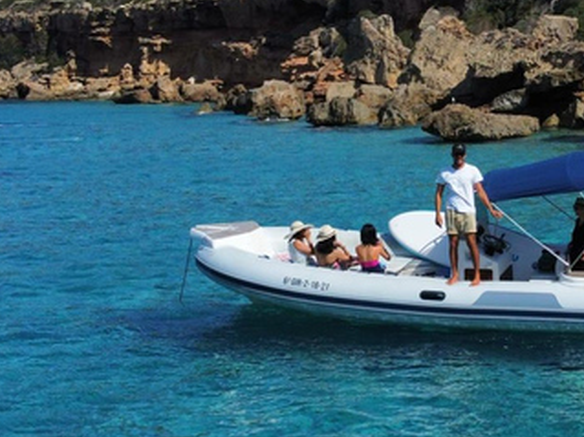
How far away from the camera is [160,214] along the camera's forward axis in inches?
751

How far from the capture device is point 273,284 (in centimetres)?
1058

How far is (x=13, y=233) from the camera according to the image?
17.6 m

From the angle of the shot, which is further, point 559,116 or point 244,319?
point 559,116

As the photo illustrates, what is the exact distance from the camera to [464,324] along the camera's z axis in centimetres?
1006

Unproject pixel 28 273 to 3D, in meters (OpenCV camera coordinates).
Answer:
(-3.54, 0.74, 14.12)

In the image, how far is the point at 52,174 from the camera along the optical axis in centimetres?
2708

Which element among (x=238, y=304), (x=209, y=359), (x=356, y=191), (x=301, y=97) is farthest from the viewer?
(x=301, y=97)

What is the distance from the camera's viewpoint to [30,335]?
10944 millimetres

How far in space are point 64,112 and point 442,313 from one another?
5476 centimetres

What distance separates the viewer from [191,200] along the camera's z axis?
20.8 meters

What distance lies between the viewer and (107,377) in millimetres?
9422

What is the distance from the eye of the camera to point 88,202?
2130cm

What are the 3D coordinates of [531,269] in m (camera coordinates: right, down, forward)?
(2.56, 0.55, 10.76)

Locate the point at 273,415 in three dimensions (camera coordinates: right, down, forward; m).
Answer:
(-0.14, 1.58, 8.22)

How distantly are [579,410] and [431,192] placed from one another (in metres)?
11.8

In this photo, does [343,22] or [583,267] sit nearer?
[583,267]

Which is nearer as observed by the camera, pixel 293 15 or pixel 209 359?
pixel 209 359

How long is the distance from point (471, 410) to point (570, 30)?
30.1m

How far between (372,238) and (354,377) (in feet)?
7.48

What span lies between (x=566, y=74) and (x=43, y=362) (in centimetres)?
2359

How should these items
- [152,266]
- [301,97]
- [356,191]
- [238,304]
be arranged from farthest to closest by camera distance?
[301,97], [356,191], [152,266], [238,304]

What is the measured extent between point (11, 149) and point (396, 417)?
30335 millimetres
